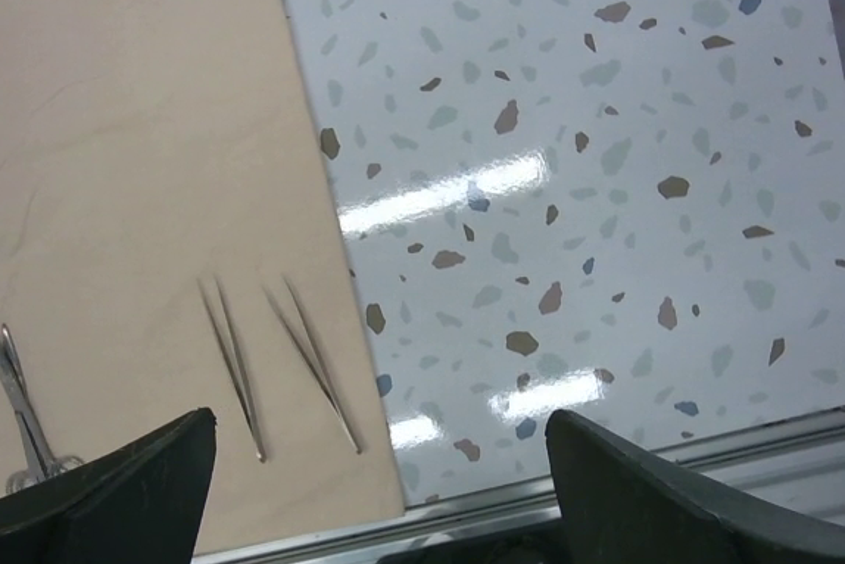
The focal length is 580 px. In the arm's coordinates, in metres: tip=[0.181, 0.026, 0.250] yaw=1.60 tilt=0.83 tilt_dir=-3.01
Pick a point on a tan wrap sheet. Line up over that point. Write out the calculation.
Tan wrap sheet: pixel (119, 150)
Going straight down, the gripper lands at: (423, 361)
Error right in the image ≈ -0.206 m
Error up in the image ≈ 0.143 m
Image right, in the arm's axes = (cos(yaw), sin(yaw)) = (cos(1.60), sin(1.60)) = (-0.029, 1.000)
Image up, in the arm's axes = (-sin(yaw), cos(yaw)) = (-1.000, -0.029)
Move = error right * image right + error up * image up = -0.206 * (-0.029, 1.000) + 0.143 * (-1.000, -0.029) = (-0.137, -0.210) m
Target = tip + move = (0.181, 0.026) + (-0.137, -0.210) = (0.044, -0.184) m
Length of the move = sqrt((-0.137)^2 + (-0.210)^2) = 0.251 m
Lined up before the move (within 0.02 m)? 0.251 >= 0.02, so no
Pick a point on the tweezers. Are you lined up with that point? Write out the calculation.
Tweezers: pixel (231, 354)
Going straight down, the gripper lands at: (423, 361)
Error right in the image ≈ -0.132 m
Error up in the image ≈ 0.005 m
Image right, in the arm's axes = (cos(yaw), sin(yaw)) = (cos(1.60), sin(1.60)) = (-0.029, 1.000)
Image up, in the arm's axes = (-sin(yaw), cos(yaw)) = (-1.000, -0.029)
Move = error right * image right + error up * image up = -0.132 * (-0.029, 1.000) + 0.005 * (-1.000, -0.029) = (-0.001, -0.132) m
Target = tip + move = (0.181, 0.026) + (-0.001, -0.132) = (0.180, -0.106) m
Length of the move = sqrt((-0.001)^2 + (-0.132)^2) = 0.132 m
Lined up (within 0.02 m)? 0.132 >= 0.02, so no
